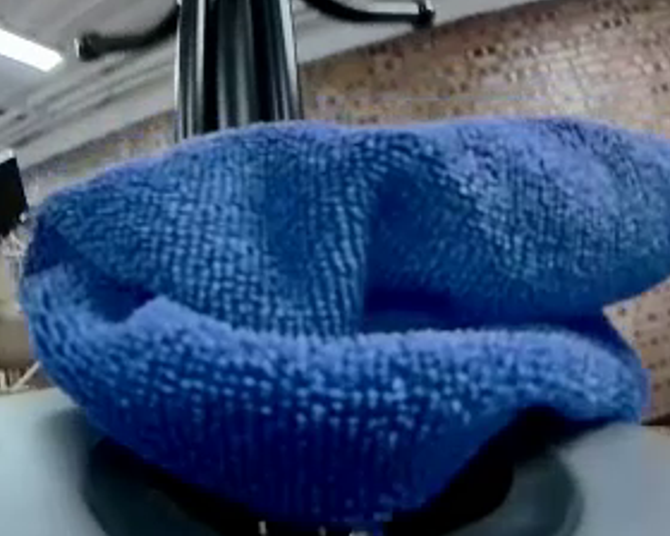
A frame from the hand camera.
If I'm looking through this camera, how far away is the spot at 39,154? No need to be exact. 2.6 m
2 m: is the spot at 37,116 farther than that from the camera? yes
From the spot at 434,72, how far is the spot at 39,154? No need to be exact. 3.4 m
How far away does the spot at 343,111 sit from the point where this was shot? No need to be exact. 1.9 m
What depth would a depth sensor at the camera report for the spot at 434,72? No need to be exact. 1.7 m
